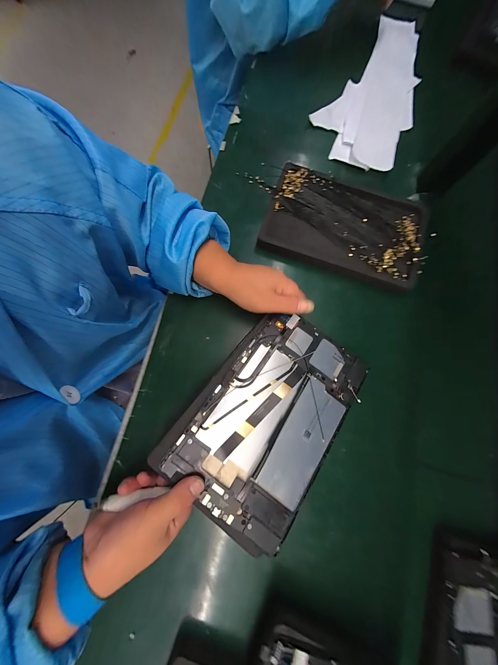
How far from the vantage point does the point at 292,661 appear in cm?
21.0

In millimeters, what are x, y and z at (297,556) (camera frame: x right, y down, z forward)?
(58, 269, 268)

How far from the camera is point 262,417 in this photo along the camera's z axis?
262 mm

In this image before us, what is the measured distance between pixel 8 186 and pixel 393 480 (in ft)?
1.581

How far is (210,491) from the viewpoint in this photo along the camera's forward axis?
22.9cm

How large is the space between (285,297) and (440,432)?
286mm

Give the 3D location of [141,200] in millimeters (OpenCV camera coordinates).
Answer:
(-114, -140, 237)

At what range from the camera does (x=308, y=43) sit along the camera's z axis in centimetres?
48.4

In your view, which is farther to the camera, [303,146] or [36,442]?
[303,146]

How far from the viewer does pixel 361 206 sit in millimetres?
355

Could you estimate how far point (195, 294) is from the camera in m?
0.314

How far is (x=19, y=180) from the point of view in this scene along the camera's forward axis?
14.7 cm

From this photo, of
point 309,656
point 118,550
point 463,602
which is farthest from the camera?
point 463,602

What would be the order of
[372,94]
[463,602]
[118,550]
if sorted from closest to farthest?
[118,550] → [463,602] → [372,94]

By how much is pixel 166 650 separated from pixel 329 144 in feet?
2.407

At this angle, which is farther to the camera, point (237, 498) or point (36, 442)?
point (237, 498)

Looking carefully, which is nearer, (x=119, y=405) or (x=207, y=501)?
(x=207, y=501)

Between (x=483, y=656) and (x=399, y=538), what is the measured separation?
0.356 ft

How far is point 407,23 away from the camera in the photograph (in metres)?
0.440

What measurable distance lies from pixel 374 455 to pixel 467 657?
0.201 m

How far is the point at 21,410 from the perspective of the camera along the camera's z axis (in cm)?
17.6

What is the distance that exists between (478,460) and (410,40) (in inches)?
29.61

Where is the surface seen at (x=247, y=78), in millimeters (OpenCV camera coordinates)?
(-4, -577, 508)
